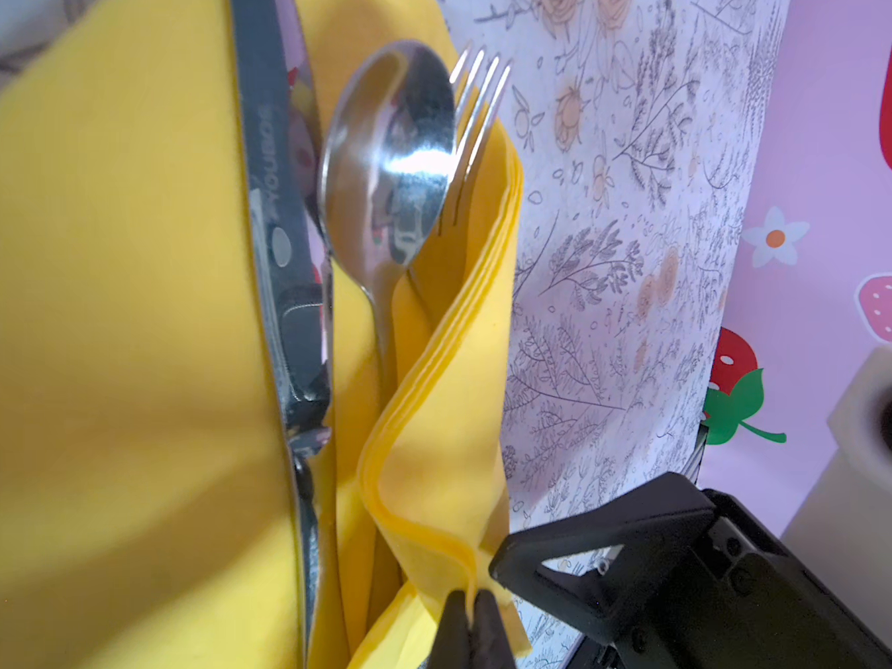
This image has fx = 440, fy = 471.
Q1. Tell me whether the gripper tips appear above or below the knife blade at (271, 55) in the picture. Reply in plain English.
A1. In the picture, the gripper tips are below the knife blade at (271, 55).

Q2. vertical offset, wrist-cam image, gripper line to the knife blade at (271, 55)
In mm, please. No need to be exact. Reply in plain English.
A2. Roughly 97 mm up.

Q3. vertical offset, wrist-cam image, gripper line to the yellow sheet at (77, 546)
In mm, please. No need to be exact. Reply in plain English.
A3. Roughly 30 mm up.

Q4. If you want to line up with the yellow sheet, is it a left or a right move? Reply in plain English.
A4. From what I can see, left.

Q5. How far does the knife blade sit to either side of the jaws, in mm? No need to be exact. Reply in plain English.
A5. It comes to 33 mm left.

